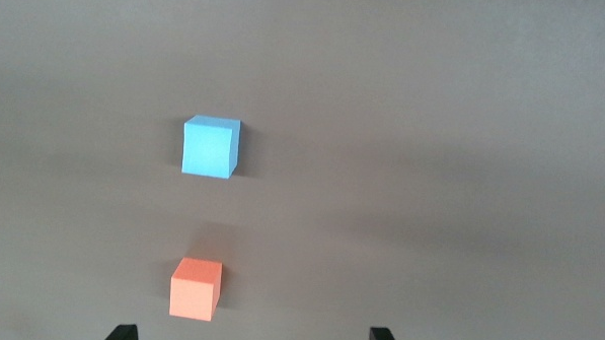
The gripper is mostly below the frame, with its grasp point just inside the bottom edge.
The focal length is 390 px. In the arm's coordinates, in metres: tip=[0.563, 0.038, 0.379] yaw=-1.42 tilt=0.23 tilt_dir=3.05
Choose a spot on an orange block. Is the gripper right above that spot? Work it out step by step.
Orange block: pixel (197, 289)
Spot straight below the gripper: (287, 143)
Error right in the picture ≈ -0.126 m
Error up in the picture ≈ -0.194 m
Picture right, in the arm's axes = (cos(yaw), sin(yaw)) = (cos(-1.42), sin(-1.42)) = (0.150, -0.989)
Picture up, in the arm's axes = (-sin(yaw), cos(yaw)) = (0.989, 0.150)
Move = error right × picture right + error up × picture up = -0.126 × (0.150, -0.989) + (-0.194) × (0.989, 0.150) = (-0.211, 0.096) m
New position = tip + move = (0.563, 0.038) + (-0.211, 0.096) = (0.352, 0.134) m
Length of the move = √((-0.211)² + 0.096²) = 0.232 m
Lined up (within 0.02 m)? 0.232 ≥ 0.02, so no
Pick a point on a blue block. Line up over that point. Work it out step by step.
Blue block: pixel (209, 145)
Spot straight below the gripper: (287, 143)
Error right in the picture ≈ -0.091 m
Error up in the picture ≈ 0.011 m
Picture right, in the arm's axes = (cos(yaw), sin(yaw)) = (cos(-1.42), sin(-1.42)) = (0.150, -0.989)
Picture up, in the arm's axes = (-sin(yaw), cos(yaw)) = (0.989, 0.150)
Move = error right × picture right + error up × picture up = -0.091 × (0.150, -0.989) + 0.011 × (0.989, 0.150) = (-0.003, 0.092) m
New position = tip + move = (0.563, 0.038) + (-0.003, 0.092) = (0.560, 0.130) m
Length of the move = √((-0.003)² + 0.092²) = 0.092 m
Lined up before the move (within 0.02 m)? 0.092 ≥ 0.02, so no
